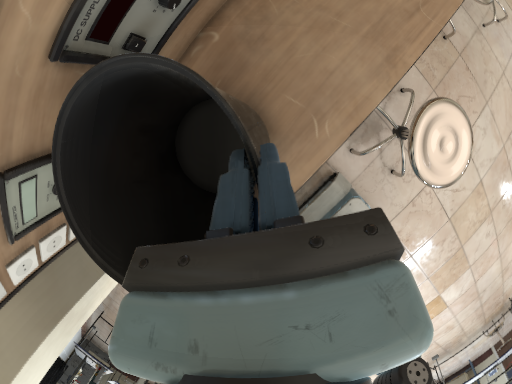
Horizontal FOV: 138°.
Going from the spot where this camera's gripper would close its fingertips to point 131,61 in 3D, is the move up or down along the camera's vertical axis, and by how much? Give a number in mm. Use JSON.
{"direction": "up", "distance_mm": 74}

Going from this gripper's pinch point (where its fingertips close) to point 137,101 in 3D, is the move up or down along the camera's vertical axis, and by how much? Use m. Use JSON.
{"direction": "up", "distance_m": 0.094}

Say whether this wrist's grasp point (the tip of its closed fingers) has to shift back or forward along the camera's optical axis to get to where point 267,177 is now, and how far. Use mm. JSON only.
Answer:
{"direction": "back", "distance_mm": 42}

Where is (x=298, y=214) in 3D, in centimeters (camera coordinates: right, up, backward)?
(1.7, -0.9, -8.4)

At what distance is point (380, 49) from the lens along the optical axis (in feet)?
0.932

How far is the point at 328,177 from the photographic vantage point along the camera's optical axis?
3.776 ft

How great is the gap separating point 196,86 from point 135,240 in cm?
22.0

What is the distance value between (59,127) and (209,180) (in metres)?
0.304

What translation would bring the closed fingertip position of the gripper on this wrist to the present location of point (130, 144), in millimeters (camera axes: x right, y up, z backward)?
(-191, 51, -126)

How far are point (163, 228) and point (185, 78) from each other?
0.713 ft

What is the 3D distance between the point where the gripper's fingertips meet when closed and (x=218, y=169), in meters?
0.274

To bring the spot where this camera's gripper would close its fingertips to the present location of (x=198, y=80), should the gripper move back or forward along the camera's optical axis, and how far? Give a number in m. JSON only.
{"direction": "back", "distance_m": 0.036}

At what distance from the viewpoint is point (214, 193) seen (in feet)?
1.423

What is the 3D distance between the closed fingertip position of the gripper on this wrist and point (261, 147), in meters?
0.016

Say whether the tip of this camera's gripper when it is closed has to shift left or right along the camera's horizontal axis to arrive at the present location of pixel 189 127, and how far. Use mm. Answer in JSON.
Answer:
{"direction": "left", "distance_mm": 131}

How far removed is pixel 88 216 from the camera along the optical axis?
209 mm

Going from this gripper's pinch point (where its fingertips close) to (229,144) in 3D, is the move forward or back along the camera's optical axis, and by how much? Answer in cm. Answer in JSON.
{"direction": "forward", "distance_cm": 24.1}

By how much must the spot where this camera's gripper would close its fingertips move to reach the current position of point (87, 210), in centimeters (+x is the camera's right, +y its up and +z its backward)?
(-21.3, -4.4, -5.7)

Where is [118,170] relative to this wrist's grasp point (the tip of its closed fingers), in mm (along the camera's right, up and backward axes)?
(-202, 11, -113)

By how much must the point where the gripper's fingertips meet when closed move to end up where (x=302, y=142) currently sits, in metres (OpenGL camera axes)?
(0.084, 0.070, -0.223)
